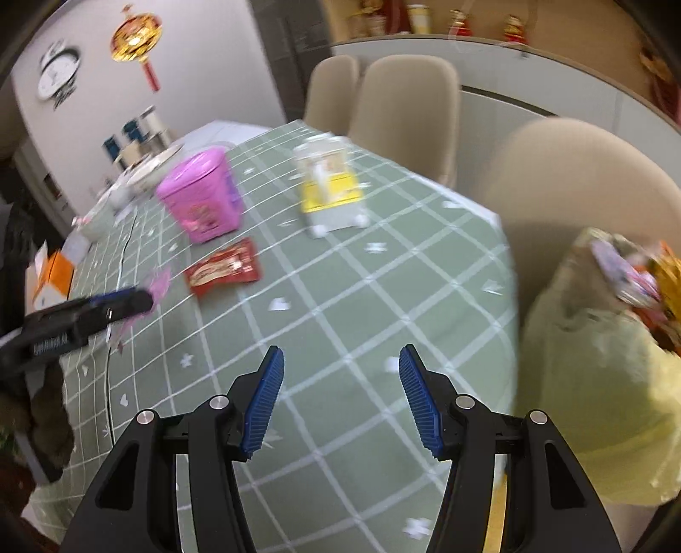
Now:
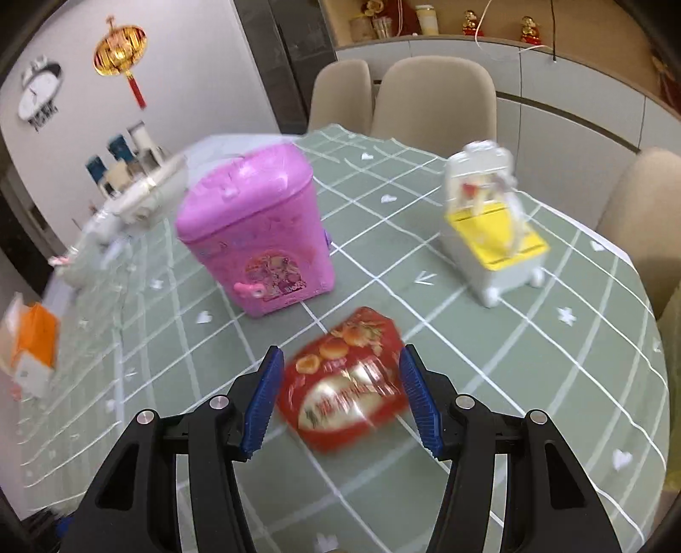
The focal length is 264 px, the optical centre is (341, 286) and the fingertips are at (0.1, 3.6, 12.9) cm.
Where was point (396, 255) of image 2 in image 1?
[277, 211]
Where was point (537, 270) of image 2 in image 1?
[360, 216]
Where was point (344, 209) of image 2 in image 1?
[266, 184]
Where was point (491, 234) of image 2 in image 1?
[323, 192]
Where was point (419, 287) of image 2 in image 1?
[279, 228]
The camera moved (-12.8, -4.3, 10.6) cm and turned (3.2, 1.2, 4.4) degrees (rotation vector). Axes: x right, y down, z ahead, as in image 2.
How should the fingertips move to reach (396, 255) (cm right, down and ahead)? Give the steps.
Same point in image 1: (277, 211)
Lens distortion: small
Corrected for the turn = (277, 211) rotated by (-3.2, -1.2, -4.4) degrees = (267, 232)
Parallax in x = 267 - 396 = -129 px
Pixels from centre = 267 - 341 = -74 px
Depth = (focal length * move right - pixels from centre * move ahead) / parallax = (264 * (-12.8) - (-74) * 10.6) / (-129) = (-3379.2 - (-784.4)) / (-129) = -2594.8 / (-129) = 20.1 cm
Right of the camera: about 4.4 cm
Down from the camera: about -2.4 cm
Offset = (right, down, depth) - fingertips = (4.4, -2.4, 20.1) - (0.1, 3.6, 12.9) = (4.3, -6.0, 7.2) cm
If I closed now, would that point be between the fingertips? no
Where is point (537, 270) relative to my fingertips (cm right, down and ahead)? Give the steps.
Same point in image 1: (360, 216)
Lens distortion: too large to triangulate
Estimated depth: about 14.5 cm
Right of the camera: about 13.6 cm
Down from the camera: about -1.1 cm
Offset = (right, down, depth) - fingertips = (13.6, -1.1, 14.5) - (0.1, 3.6, 12.9) = (13.5, -4.7, 1.6) cm
If I closed now, would that point be between the fingertips? no
